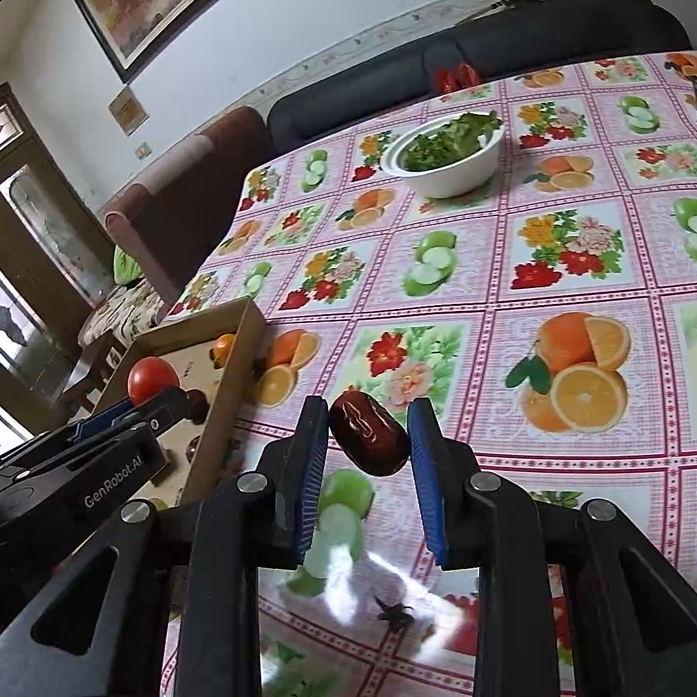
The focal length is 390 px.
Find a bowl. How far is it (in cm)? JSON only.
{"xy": [451, 180], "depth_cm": 38.2}
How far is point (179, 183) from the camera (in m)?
1.44
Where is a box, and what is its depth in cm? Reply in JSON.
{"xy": [182, 341], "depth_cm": 43.9}
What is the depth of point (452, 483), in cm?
7.6
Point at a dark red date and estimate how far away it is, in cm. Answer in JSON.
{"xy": [362, 427], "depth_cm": 12.0}
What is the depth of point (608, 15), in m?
0.90
